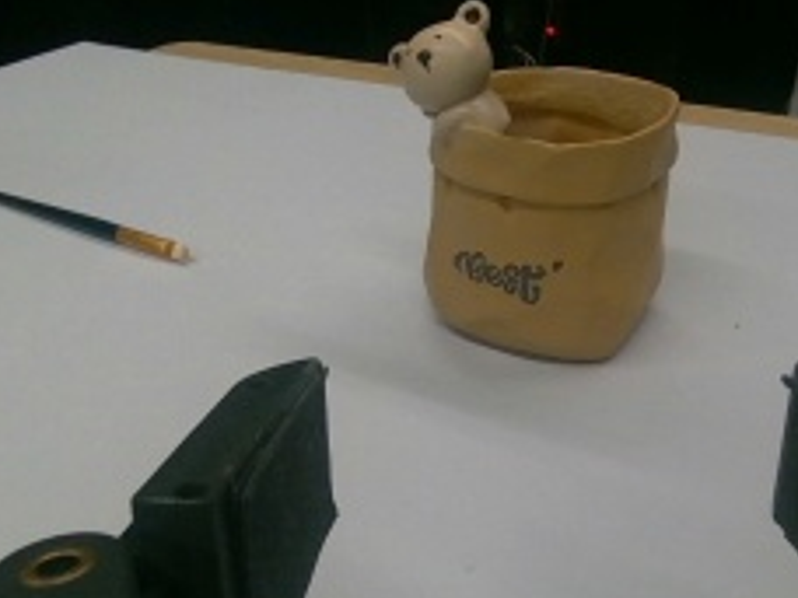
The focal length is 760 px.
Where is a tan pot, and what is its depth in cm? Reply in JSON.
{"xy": [544, 257], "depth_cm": 23.1}
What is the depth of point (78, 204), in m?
0.377
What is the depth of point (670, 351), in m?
0.263
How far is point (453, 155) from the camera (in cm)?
22.9
